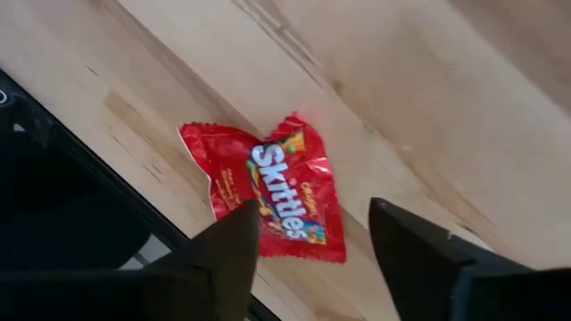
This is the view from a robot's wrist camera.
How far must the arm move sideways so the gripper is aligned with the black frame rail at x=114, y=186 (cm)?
12.8 centimeters to the left

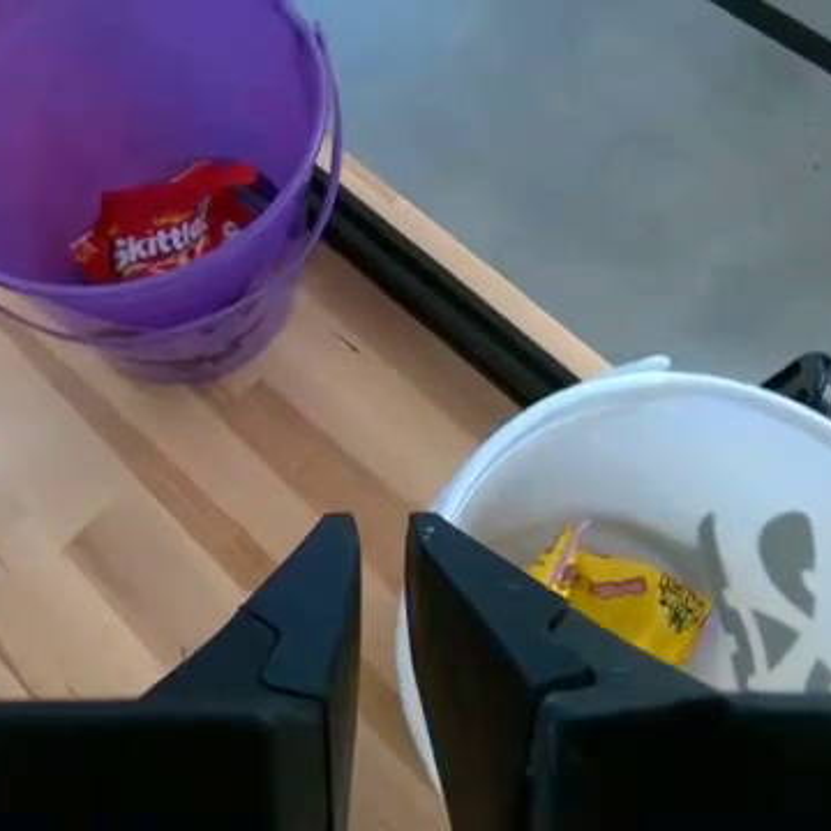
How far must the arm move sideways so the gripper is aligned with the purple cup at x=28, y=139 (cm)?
13.2 centimeters to the left

